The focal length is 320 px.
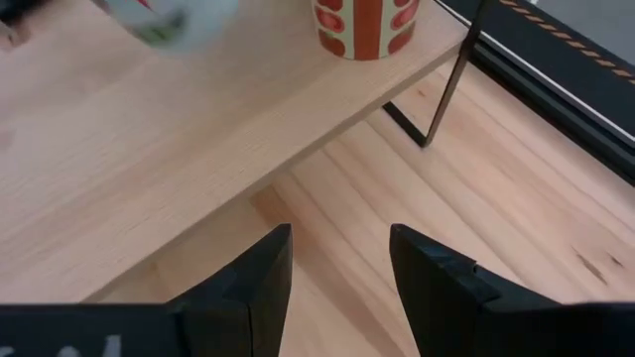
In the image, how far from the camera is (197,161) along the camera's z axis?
18.3 centimetres

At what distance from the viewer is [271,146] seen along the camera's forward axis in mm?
180

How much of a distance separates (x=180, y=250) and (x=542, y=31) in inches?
62.37

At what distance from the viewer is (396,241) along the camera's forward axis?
0.101 m

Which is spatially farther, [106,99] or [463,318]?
[106,99]

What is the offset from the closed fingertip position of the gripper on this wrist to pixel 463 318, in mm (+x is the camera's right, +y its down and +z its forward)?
(19, 9, -46)

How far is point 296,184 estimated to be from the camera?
0.325m

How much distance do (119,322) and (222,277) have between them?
0.033 m

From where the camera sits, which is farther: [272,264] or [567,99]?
[567,99]

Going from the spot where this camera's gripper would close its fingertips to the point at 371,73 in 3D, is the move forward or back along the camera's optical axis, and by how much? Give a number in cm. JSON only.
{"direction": "forward", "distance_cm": 7.8}

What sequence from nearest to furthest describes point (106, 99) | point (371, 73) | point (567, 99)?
point (371, 73)
point (106, 99)
point (567, 99)

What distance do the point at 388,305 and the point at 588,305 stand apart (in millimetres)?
257

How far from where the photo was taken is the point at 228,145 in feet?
0.603

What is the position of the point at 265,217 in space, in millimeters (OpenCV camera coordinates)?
(-49, 36, 317)

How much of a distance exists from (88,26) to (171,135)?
12.5cm

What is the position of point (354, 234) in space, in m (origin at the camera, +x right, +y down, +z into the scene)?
(0.037, 0.050, 0.300)

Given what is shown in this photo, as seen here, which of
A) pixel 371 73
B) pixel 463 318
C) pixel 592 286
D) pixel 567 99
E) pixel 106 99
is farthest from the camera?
pixel 567 99

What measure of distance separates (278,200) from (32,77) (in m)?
0.210

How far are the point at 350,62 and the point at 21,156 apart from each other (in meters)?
0.214

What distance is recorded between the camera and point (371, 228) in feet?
0.986

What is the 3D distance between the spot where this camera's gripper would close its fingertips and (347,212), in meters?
0.201

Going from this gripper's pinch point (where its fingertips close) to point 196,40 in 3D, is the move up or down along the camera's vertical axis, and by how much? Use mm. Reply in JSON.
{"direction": "up", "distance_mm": 87}

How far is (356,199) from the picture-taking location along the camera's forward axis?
12.27 inches

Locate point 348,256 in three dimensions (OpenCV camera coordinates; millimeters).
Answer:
(30, 69, 294)

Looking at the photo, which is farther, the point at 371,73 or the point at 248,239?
the point at 248,239

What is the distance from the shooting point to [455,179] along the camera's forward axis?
0.306 m

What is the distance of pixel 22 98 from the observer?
21.8 cm
